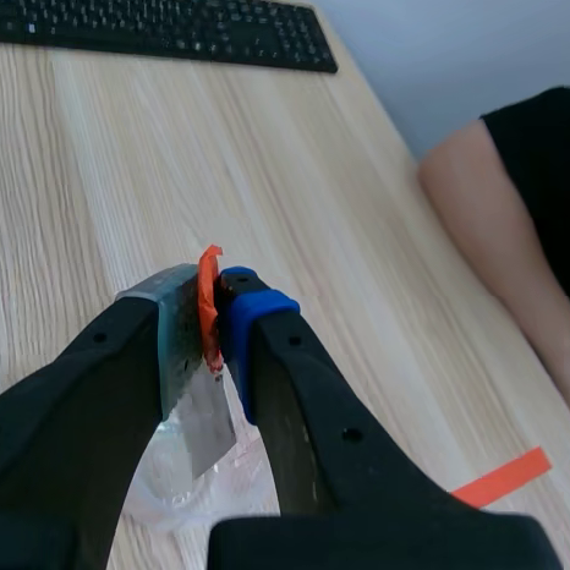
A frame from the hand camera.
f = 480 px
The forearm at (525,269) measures 70 mm across.
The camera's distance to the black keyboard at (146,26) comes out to 525 mm.
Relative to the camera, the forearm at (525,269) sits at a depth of 494 mm.
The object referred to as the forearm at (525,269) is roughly 288 mm long.
